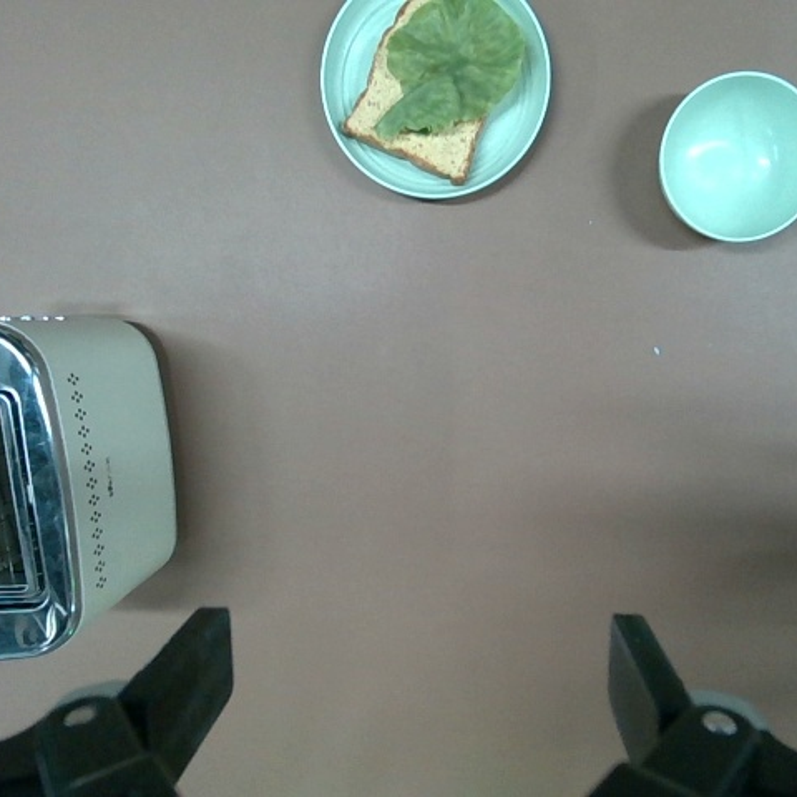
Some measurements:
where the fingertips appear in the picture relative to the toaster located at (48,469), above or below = below
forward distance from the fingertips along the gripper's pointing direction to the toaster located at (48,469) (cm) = 28.8
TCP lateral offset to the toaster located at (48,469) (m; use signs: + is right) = -0.283
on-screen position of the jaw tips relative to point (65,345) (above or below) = below
